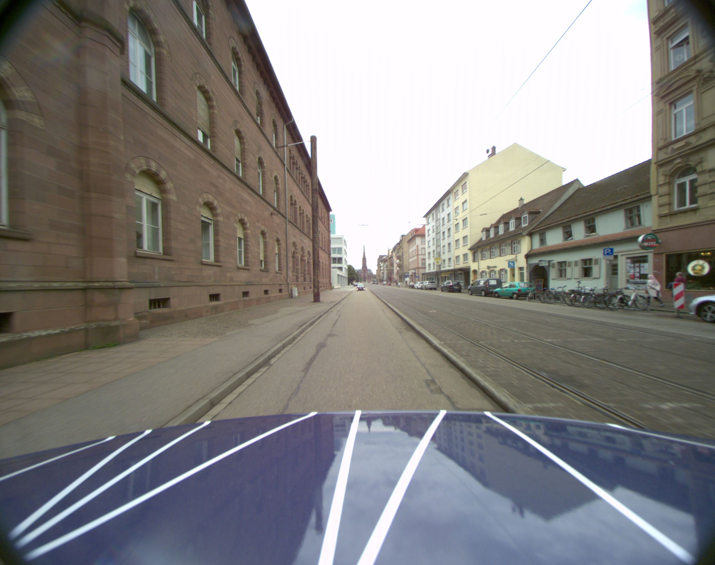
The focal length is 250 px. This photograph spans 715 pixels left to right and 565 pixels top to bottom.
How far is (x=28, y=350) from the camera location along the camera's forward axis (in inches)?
179

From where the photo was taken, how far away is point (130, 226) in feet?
24.5

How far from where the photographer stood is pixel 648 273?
14.5 m

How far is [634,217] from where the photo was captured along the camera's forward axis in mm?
15643

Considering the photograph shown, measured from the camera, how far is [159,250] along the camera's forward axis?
8864 millimetres

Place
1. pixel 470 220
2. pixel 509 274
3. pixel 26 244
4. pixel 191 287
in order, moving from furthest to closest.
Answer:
pixel 470 220 > pixel 509 274 > pixel 191 287 > pixel 26 244

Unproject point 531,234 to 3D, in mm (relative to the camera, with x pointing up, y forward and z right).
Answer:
(5030, 24908, 17132)

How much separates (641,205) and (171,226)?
972 inches

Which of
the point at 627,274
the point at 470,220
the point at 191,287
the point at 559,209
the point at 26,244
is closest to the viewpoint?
the point at 26,244

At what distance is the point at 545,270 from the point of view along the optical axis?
2481 cm

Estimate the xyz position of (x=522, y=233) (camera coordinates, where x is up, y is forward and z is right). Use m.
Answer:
(5.19, 25.21, 16.42)

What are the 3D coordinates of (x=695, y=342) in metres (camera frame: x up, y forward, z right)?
(-1.33, 5.83, 7.80)

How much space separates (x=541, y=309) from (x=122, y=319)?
1720 cm

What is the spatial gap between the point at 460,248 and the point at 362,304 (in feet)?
98.4

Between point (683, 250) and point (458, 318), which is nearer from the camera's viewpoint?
point (458, 318)

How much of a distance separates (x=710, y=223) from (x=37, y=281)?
2366cm

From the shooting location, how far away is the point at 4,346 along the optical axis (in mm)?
4257

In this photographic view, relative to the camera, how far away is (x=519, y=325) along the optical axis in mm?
8342

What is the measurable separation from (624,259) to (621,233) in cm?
192

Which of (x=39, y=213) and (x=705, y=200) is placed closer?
(x=39, y=213)

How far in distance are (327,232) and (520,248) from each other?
108 ft

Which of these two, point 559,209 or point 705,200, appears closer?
point 705,200

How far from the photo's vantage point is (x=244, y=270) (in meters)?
14.5
